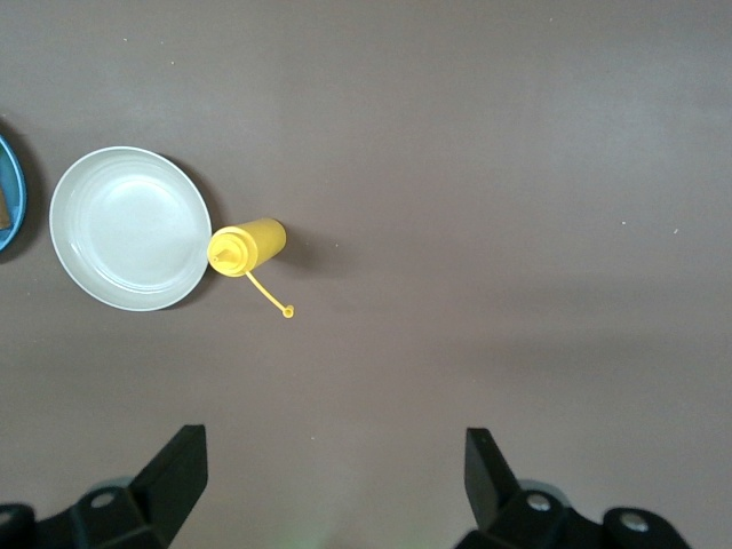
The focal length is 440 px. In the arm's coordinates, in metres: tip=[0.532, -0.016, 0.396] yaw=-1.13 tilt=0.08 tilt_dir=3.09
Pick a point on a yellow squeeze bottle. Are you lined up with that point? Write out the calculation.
Yellow squeeze bottle: pixel (240, 248)
Where the gripper would land: (368, 266)
Error right in the image ≈ -0.112 m
Error up in the image ≈ 0.042 m
Image right, in the arm's axes = (cos(yaw), sin(yaw)) = (cos(-1.13), sin(-1.13)) = (0.427, -0.904)
Image up, in the arm's axes = (-sin(yaw), cos(yaw)) = (0.904, 0.427)
Move = error right × image right + error up × image up = -0.112 × (0.427, -0.904) + 0.042 × (0.904, 0.427) = (-0.010, 0.119) m
New position = tip + move = (0.532, -0.016) + (-0.010, 0.119) = (0.522, 0.103) m
Distance to move = √((-0.010)² + 0.119²) = 0.119 m
Lined up (within 0.02 m)? 0.119 ≥ 0.02, so no
